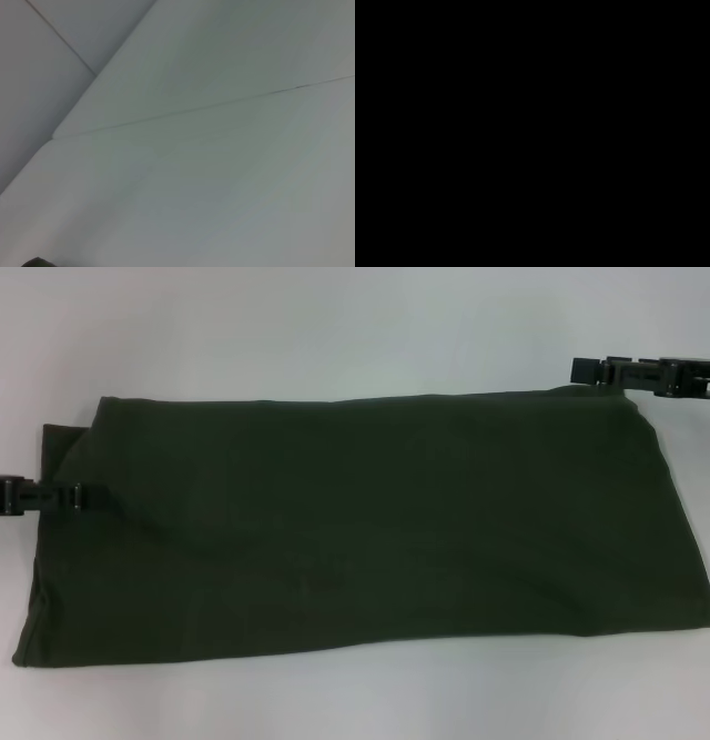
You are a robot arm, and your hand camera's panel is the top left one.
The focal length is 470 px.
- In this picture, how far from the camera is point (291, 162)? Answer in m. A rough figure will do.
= 0.42
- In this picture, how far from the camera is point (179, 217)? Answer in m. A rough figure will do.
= 0.47
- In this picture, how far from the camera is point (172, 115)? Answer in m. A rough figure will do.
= 0.65
